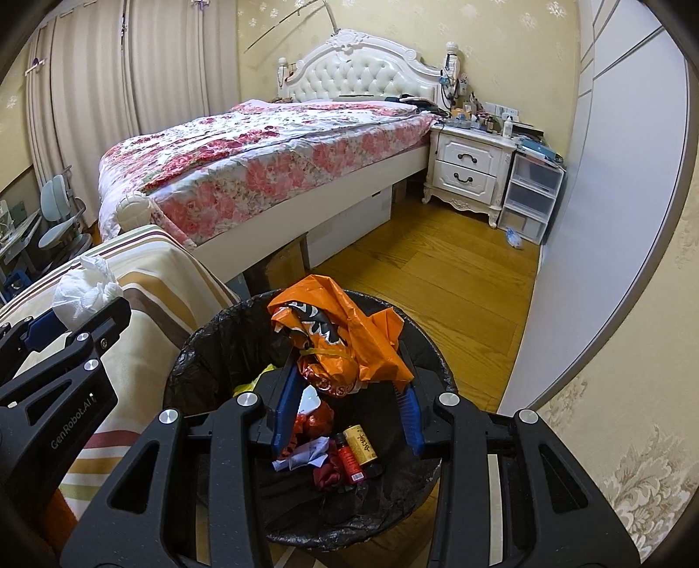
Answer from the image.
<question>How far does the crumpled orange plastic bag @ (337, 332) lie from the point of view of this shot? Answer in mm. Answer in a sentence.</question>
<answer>The depth of the crumpled orange plastic bag @ (337, 332) is 99 mm.</answer>
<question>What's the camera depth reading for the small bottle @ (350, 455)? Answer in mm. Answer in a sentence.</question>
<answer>Measured from the camera, the small bottle @ (350, 455) is 268 mm away.</answer>
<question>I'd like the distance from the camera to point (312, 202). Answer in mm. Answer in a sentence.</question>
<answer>Seen from the camera, point (312, 202) lies at a depth of 977 mm.</answer>
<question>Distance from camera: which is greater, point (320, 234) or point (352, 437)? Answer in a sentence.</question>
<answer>Of point (320, 234) and point (352, 437), the more remote from the camera is point (320, 234).</answer>
